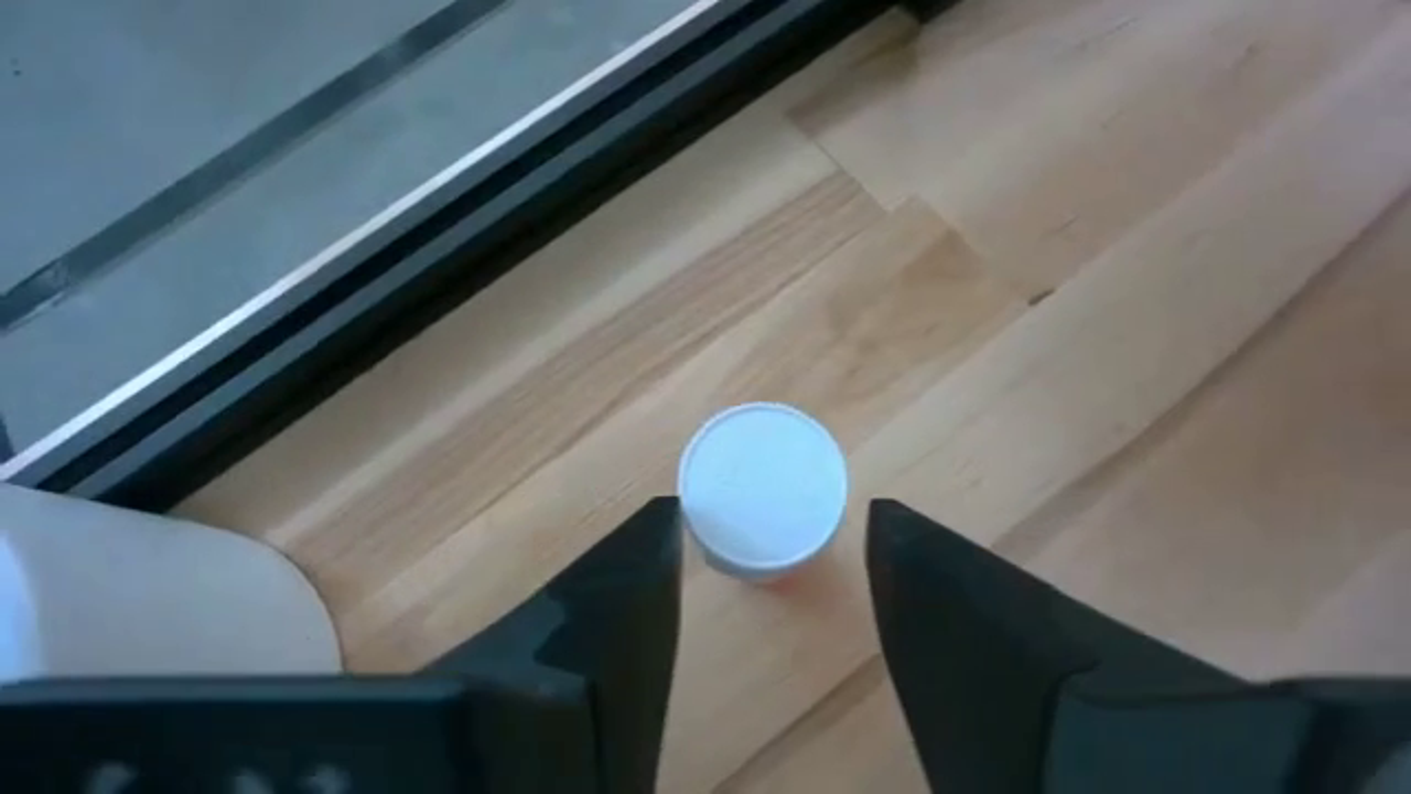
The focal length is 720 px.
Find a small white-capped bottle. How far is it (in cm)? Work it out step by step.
Position in the image: (763, 486)
Edge pixels: (688, 531), (837, 444)
Size in the image = √((837 − 688)² + (531 − 444)²) = 173 px
True size ≈ 2.3 cm
Distance = focal length × true size ÷ size in the image = 720 × 2.3 ÷ 173 = 9.6 cm
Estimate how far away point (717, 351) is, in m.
0.181
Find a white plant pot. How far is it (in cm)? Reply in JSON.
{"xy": [133, 607], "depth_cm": 11.7}
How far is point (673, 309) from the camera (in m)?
0.186
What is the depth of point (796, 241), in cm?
18.9
